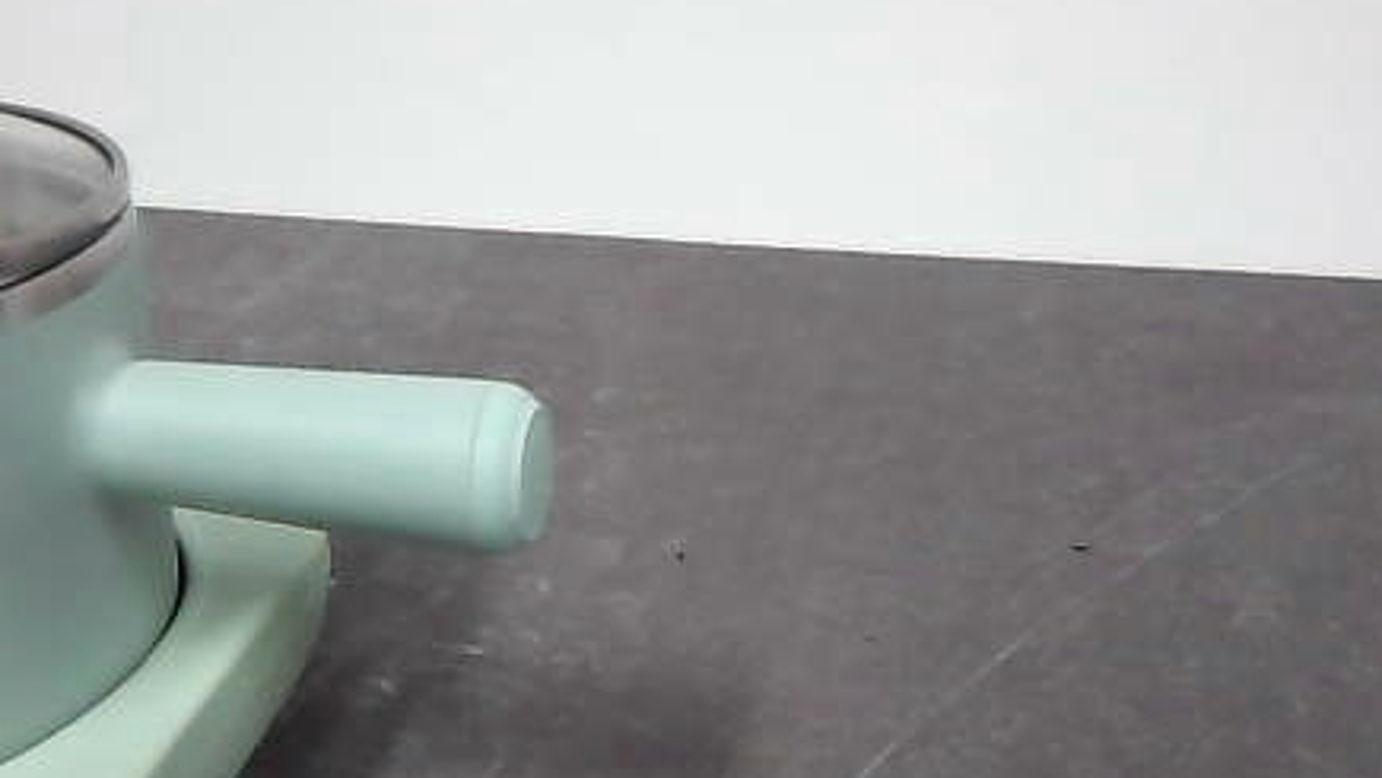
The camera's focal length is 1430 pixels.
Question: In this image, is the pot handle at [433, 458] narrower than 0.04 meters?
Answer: yep

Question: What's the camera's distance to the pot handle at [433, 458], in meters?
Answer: 0.249 meters

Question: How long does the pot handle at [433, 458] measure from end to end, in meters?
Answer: 0.084 meters

